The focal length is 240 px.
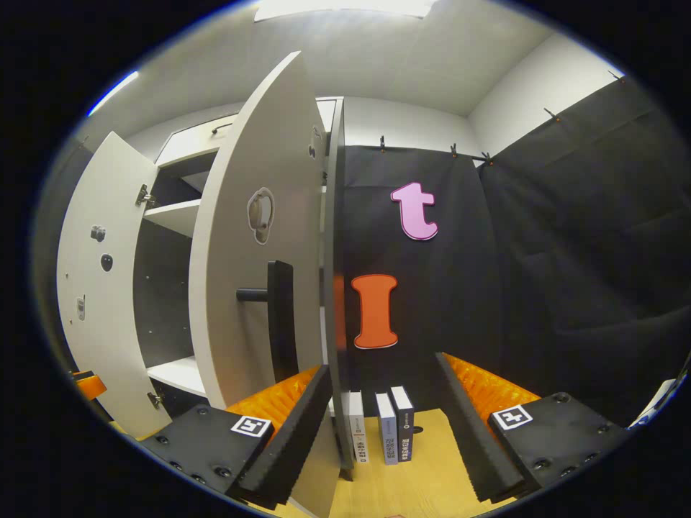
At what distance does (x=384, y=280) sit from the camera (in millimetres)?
829

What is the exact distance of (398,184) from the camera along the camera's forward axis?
0.907 metres

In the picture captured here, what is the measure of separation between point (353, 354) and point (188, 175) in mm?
869

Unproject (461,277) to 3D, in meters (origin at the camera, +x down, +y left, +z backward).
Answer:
(0.080, -0.449, -0.807)

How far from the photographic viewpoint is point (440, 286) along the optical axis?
81.2cm

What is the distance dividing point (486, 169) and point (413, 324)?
0.917 meters

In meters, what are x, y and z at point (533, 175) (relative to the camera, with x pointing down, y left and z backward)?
(-0.378, -0.710, -0.612)

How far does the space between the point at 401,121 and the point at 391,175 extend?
1.049 meters

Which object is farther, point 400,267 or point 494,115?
point 494,115

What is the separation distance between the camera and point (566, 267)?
19.56 inches

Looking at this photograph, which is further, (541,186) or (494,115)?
(494,115)

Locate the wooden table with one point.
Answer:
(422, 482)

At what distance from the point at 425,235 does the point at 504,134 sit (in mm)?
1295

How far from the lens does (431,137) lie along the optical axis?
1452 millimetres

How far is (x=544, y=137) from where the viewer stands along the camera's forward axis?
501 mm

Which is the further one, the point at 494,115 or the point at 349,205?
the point at 494,115

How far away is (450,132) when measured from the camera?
148.6cm

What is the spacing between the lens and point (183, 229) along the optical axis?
0.553 m
